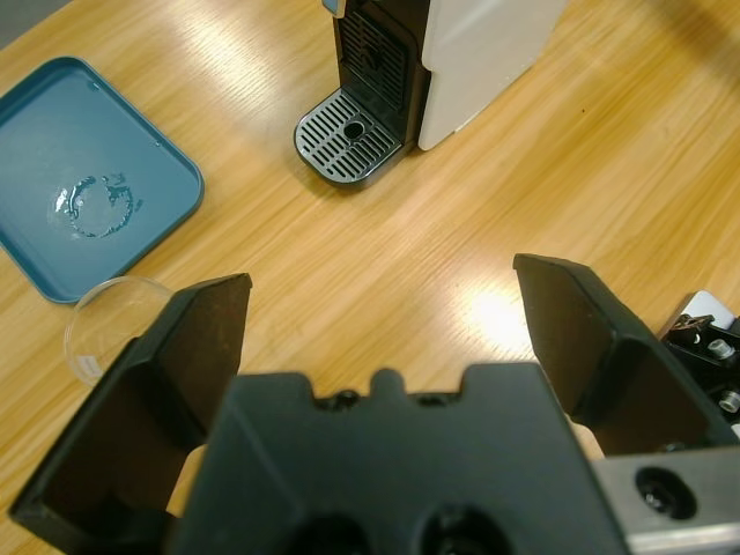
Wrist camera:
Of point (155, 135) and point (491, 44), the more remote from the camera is point (155, 135).
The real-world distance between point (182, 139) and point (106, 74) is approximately 4.7 inches.
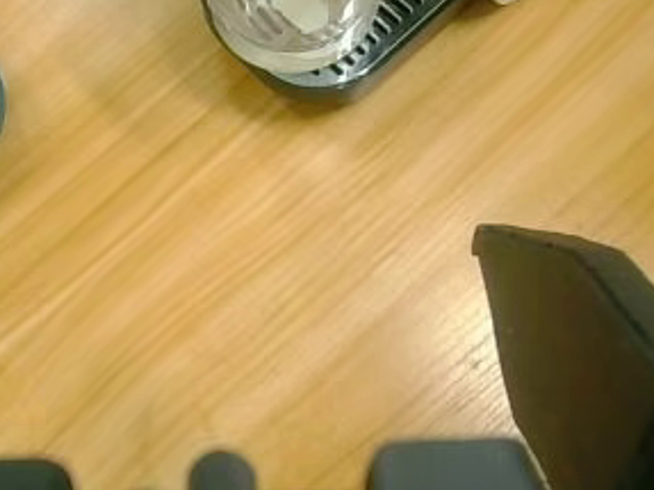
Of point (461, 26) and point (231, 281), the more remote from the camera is point (461, 26).
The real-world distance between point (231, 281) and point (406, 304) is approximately 2.7 inches.
